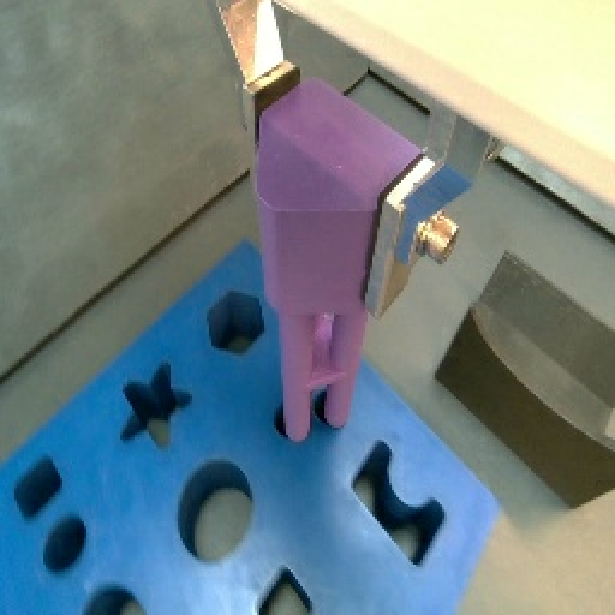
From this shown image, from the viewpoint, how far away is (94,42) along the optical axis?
32.6 cm

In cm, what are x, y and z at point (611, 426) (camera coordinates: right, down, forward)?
(24.9, 7.0, 29.9)

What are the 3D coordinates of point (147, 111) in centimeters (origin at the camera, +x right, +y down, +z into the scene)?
(-14.5, -14.2, 35.6)

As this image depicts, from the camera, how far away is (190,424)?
0.24 meters

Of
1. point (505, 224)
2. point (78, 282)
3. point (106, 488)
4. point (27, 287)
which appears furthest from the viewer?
point (505, 224)

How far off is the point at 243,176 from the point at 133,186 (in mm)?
118

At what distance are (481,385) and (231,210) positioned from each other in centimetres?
26.8

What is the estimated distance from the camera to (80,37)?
1.050 ft

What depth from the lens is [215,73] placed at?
0.40 m

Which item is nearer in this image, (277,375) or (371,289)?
(371,289)

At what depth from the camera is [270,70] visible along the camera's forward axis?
13.2cm

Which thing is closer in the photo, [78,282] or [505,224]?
[78,282]

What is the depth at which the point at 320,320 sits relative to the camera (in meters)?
0.20

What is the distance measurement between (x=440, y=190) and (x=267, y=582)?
0.594ft

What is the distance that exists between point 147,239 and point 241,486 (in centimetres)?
20.8

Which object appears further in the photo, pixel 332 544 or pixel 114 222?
pixel 114 222

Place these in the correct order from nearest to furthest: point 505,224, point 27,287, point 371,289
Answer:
point 371,289 → point 27,287 → point 505,224

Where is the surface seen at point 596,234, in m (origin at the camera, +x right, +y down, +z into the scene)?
(0.318, -0.061, 0.399)

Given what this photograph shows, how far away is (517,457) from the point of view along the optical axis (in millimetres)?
292

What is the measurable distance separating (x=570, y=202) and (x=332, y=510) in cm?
37.7

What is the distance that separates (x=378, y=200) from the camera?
0.11 metres

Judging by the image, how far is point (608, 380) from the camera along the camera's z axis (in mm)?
303

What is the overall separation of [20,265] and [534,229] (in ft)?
1.61
